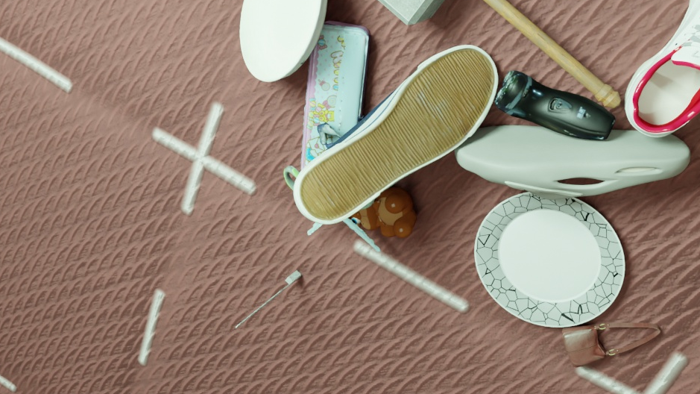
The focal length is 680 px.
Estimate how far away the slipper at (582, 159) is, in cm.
80.9
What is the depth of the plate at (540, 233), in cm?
88.4
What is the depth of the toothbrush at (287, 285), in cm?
95.5
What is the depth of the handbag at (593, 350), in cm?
88.1
